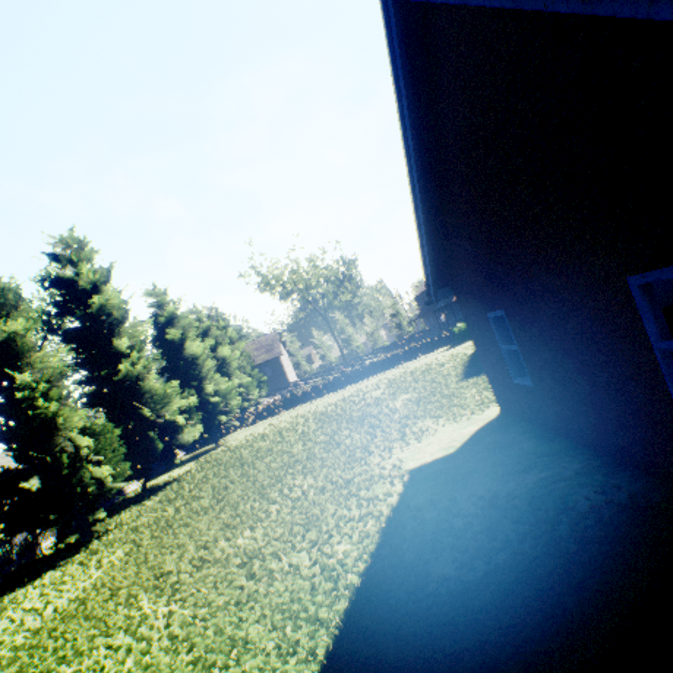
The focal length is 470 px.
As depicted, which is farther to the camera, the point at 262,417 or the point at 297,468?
the point at 262,417

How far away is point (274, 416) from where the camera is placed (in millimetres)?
37197

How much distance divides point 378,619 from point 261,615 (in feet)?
6.07

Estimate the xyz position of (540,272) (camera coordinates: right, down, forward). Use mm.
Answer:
(2979, -911, 6778)

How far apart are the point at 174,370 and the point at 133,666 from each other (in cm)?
2920

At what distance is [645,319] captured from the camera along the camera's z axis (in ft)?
15.8

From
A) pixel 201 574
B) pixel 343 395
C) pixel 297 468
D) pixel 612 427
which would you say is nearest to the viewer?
pixel 612 427

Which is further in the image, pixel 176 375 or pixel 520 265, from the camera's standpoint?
pixel 176 375

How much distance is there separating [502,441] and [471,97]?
6.19 metres

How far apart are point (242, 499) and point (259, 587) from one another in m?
6.30

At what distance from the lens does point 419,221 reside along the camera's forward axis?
33.7 feet

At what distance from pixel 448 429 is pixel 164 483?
17.6 meters

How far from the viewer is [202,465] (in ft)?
81.7

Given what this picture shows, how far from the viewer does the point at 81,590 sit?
1083 centimetres

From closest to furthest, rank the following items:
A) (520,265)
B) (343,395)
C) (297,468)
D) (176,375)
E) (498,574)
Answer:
1. (498,574)
2. (520,265)
3. (297,468)
4. (343,395)
5. (176,375)

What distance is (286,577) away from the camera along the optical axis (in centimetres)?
690

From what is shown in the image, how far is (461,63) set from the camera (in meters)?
6.81

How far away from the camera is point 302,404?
37122 mm

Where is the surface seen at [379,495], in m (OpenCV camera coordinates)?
(0.86, 3.12, 8.98)

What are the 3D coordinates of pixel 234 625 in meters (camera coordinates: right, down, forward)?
(-1.33, 3.82, 6.01)

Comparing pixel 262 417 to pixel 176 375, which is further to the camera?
pixel 262 417

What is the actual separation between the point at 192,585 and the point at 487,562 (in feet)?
18.0

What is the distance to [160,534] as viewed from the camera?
502 inches
